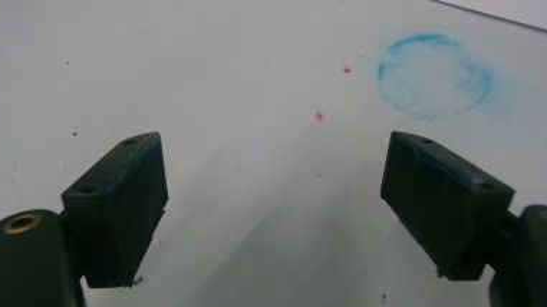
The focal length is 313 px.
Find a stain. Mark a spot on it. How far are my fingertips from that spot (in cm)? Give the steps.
Where the fingertips would meet: at (272, 158), depth ≈ 10.8 cm
Stain: at (434, 108), depth ≈ 13.2 cm
Forward = object depth - fingertip depth = 13.2 - 10.8 = 2.4 cm
Right of the fingertips ≈ 7.0 cm
Down from the fingertips ≈ -2.3 cm
Straight-line distance = sqrt(forward^2 + right^2 + down^2) = sqrt(2.4^2 + 7.0^2 + (-2.3)^2) = 7.7 cm
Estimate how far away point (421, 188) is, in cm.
8.7
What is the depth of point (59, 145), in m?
0.171
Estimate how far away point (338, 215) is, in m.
0.121
